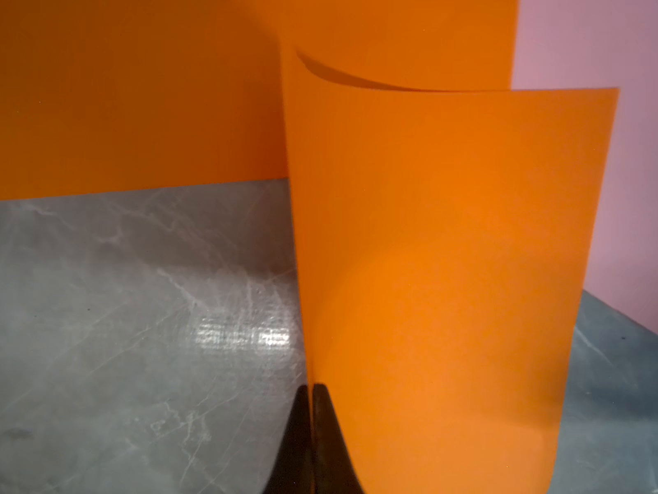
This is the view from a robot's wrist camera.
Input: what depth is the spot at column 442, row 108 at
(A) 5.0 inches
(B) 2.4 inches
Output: (A) 5.0 inches
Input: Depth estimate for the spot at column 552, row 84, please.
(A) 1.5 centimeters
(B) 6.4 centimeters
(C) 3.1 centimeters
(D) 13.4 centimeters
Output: (D) 13.4 centimeters
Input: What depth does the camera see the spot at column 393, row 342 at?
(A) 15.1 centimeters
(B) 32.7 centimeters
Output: (A) 15.1 centimeters
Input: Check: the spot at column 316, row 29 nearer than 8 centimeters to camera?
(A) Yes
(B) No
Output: (B) No
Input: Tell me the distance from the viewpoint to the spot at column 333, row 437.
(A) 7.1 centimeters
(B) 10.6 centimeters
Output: (A) 7.1 centimeters
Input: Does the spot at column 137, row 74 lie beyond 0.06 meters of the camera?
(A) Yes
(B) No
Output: (A) Yes
